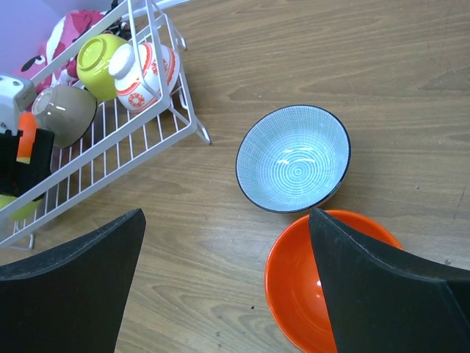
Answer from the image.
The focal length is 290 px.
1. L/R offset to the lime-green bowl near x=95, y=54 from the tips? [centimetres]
Roughly 21.4 centimetres to the left for the lime-green bowl near x=95, y=54.
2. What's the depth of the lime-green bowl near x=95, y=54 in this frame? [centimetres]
I'd say 45.0 centimetres.
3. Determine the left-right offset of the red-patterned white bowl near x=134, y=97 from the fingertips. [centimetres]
13.2 centimetres to the left, approximately.
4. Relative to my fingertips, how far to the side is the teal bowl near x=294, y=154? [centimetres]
Roughly 7.1 centimetres to the right.
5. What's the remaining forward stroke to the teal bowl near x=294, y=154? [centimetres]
Estimated 14.4 centimetres.
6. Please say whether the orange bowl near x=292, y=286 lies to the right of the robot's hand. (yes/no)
Yes
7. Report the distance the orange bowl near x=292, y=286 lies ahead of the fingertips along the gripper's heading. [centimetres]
Approx. 0.9 centimetres.
